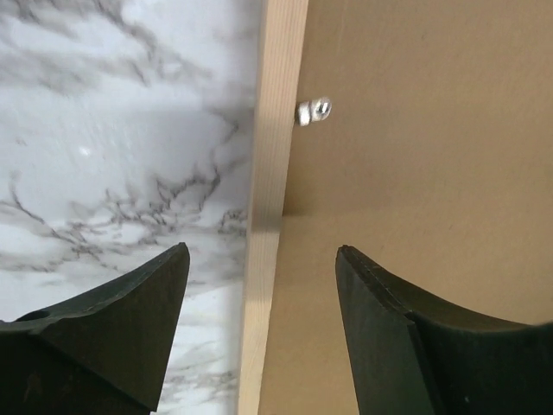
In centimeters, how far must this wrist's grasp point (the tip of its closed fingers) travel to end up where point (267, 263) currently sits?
2.8

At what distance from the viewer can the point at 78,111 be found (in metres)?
0.14

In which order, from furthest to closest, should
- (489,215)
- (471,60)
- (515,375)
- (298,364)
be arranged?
(298,364)
(489,215)
(471,60)
(515,375)

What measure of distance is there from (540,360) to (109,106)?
159 mm

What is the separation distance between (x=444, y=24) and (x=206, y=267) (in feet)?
0.55

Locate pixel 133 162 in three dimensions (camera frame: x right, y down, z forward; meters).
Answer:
(-0.068, -0.023, 0.157)

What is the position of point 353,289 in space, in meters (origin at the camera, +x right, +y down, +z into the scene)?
(0.026, 0.027, 0.116)

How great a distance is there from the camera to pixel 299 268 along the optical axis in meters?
0.20

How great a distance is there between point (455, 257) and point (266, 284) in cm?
12.1

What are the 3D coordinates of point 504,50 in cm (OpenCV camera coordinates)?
(10.1, -7.2, 15.0)

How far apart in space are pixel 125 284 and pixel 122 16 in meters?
0.10

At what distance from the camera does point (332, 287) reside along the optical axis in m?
0.21

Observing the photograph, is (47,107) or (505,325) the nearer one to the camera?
(505,325)

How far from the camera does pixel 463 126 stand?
0.17 m

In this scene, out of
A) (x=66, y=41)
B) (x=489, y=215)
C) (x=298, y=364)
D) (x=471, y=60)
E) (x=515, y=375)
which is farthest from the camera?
(x=298, y=364)

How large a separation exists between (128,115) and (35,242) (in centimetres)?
8.6

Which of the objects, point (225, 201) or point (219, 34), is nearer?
point (219, 34)

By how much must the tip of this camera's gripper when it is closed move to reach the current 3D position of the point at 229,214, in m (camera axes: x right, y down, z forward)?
(-0.020, -0.017, 0.030)

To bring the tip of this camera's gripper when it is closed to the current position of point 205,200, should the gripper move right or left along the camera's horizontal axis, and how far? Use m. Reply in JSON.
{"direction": "left", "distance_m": 0.031}

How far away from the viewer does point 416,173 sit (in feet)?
0.58

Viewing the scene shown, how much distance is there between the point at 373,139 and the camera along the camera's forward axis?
16.3 cm

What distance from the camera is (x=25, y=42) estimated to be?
0.419ft

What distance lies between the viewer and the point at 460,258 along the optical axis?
212mm

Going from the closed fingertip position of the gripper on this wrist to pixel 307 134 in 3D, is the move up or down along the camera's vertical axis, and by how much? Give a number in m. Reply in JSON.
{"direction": "up", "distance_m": 0.055}

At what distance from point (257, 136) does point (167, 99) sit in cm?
4.3

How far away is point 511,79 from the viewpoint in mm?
158

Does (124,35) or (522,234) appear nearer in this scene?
(124,35)
